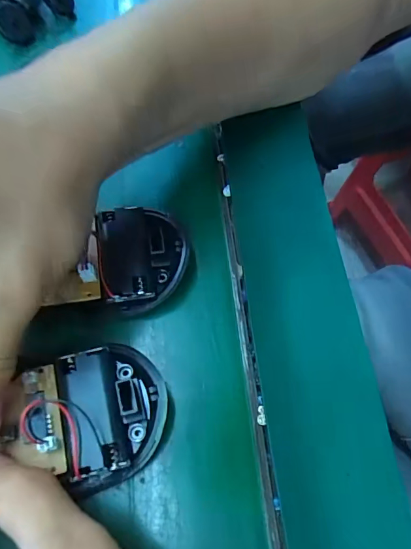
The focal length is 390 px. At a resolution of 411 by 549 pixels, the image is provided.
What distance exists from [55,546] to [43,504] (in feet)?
0.053

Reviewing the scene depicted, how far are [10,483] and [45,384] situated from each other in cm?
4.5

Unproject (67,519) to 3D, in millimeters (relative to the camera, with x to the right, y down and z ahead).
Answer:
(-43, 75, 112)

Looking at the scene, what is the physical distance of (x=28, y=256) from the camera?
126mm

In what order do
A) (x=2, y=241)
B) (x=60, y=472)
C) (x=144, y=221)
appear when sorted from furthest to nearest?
(x=144, y=221)
(x=60, y=472)
(x=2, y=241)

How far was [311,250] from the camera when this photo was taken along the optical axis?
8.65 inches

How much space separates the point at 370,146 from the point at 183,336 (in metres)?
0.606

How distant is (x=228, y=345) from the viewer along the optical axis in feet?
0.586

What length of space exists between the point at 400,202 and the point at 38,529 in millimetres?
1309

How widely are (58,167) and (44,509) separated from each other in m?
0.106

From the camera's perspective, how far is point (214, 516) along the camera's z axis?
0.478 ft

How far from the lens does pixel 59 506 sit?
11.6 cm

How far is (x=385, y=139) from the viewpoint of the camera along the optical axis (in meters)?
0.646

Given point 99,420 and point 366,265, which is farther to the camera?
point 366,265

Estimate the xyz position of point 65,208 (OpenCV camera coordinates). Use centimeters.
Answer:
(-4.5, -2.0, 13.1)

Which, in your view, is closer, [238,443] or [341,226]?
[238,443]

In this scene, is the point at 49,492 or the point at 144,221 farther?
the point at 144,221

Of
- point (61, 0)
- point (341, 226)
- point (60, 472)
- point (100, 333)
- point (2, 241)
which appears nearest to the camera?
point (2, 241)

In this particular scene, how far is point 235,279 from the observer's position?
0.644 ft

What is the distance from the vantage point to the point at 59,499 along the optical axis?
120 millimetres

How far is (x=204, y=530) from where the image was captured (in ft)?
0.467

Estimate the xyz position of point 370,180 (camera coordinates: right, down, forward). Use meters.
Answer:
(0.438, -0.244, 1.050)
